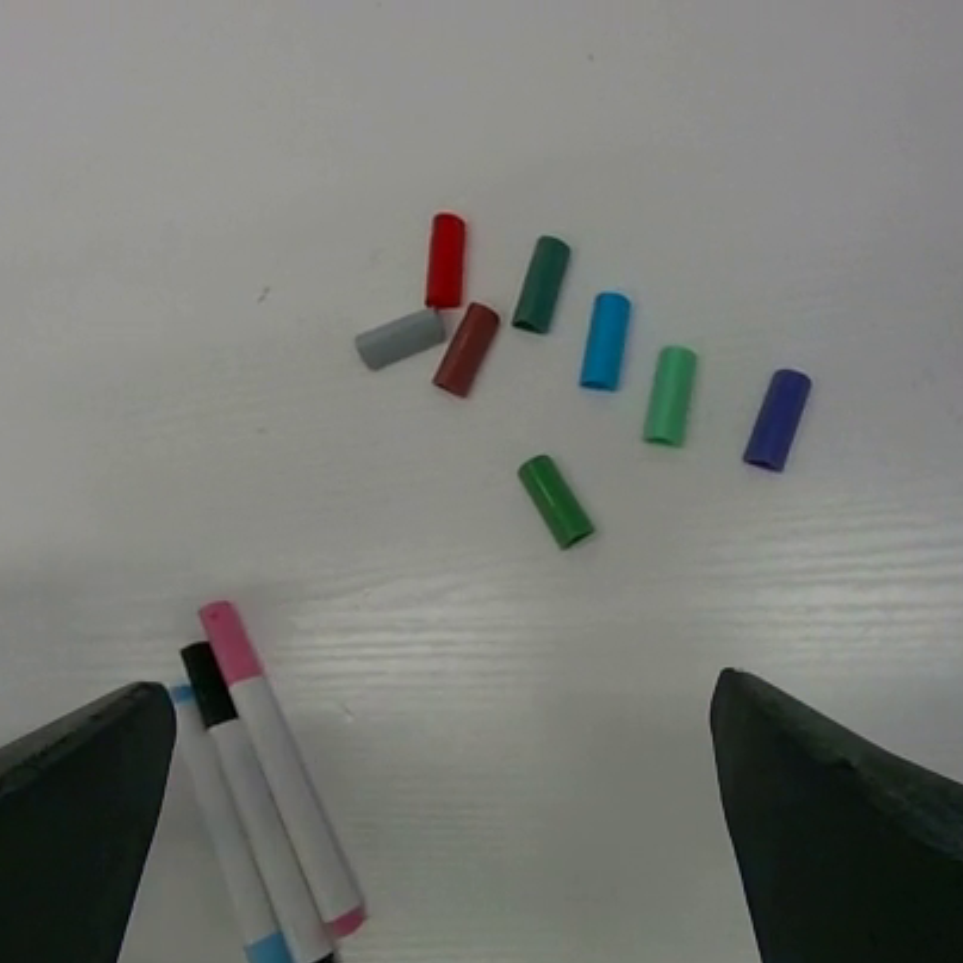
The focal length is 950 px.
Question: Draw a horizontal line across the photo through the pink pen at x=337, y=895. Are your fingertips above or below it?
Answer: Above

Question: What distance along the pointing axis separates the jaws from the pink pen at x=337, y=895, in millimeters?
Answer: 39 millimeters

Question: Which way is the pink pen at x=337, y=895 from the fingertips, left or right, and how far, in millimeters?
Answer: Left: 39 millimeters

